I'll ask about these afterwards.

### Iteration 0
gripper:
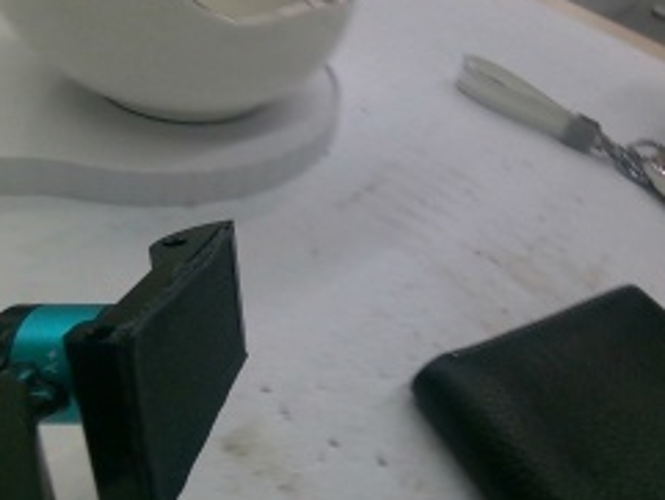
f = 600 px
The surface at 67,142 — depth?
22.5 cm

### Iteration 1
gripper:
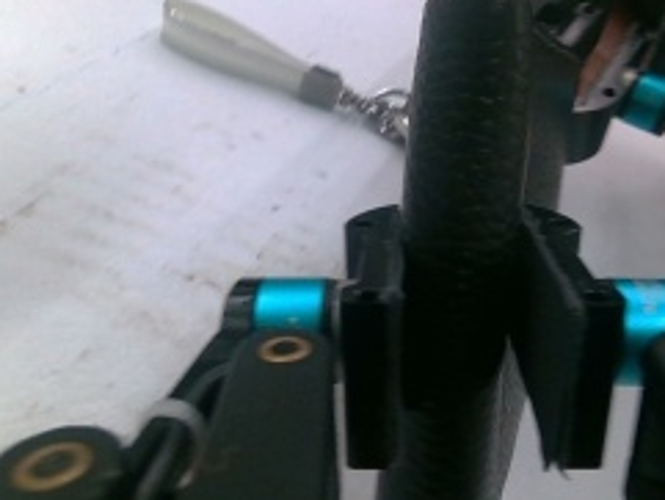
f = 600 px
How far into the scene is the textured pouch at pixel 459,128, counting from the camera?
9.1 cm
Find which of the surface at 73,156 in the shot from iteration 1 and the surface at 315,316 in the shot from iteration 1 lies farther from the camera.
The surface at 73,156 in the shot from iteration 1

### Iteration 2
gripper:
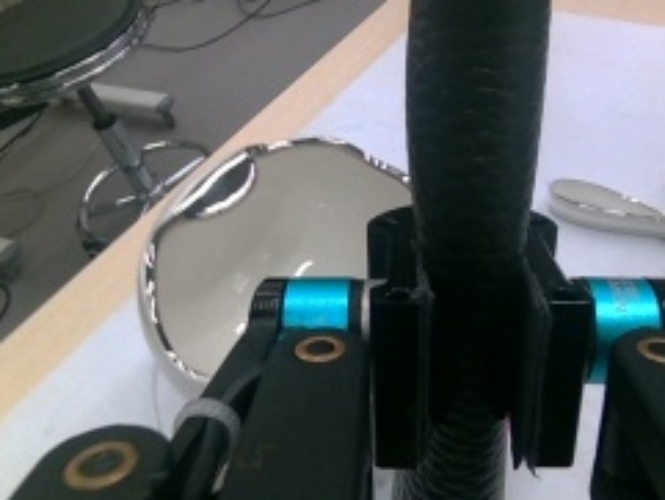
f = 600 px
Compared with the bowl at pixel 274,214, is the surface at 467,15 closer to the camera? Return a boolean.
True
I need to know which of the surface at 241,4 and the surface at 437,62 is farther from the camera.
The surface at 241,4
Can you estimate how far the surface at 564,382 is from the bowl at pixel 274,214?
24.9 cm

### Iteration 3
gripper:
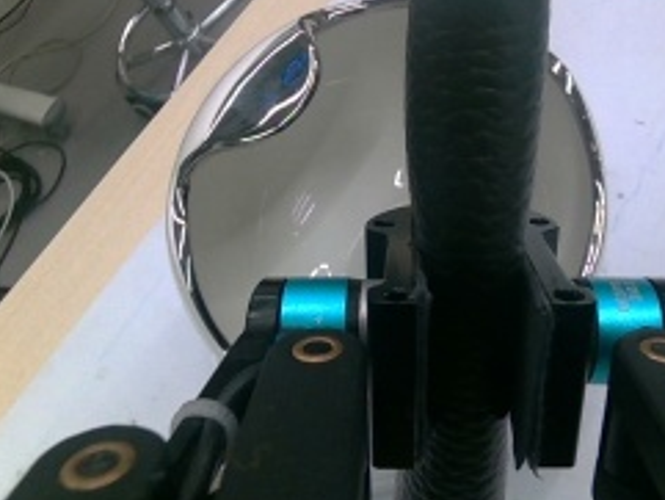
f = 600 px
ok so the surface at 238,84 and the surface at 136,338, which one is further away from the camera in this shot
The surface at 136,338
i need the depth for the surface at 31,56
157.8 cm

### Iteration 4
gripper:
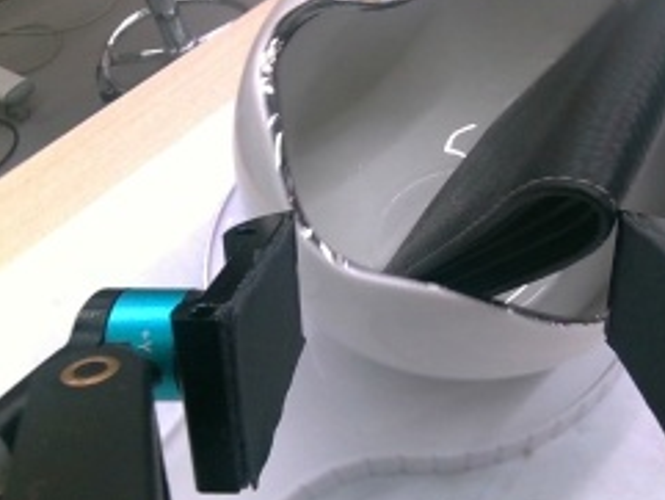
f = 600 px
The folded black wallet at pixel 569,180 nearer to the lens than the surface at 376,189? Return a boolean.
True
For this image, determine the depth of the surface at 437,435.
18.3 cm
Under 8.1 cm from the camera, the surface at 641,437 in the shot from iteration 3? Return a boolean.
True
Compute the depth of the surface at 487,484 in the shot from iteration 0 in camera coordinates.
15.8 cm

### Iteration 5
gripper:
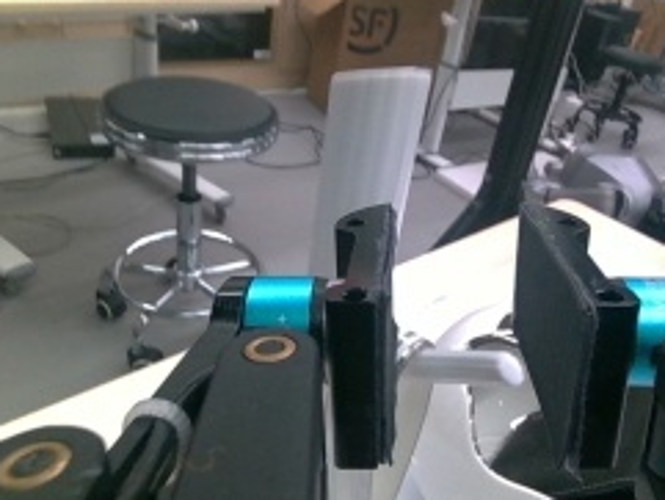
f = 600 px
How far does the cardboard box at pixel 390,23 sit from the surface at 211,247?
140.0 cm
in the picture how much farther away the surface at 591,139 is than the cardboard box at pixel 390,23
40.2 cm
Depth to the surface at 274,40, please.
262.4 cm
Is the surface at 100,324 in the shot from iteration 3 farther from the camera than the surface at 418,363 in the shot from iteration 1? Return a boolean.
True
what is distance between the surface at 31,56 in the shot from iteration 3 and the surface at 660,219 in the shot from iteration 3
167.3 cm
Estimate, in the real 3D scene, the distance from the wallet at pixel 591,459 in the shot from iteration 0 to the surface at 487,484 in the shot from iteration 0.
3.0 cm
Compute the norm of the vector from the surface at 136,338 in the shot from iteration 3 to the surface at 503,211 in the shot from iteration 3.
24.3 cm
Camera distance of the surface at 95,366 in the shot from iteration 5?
126.3 cm
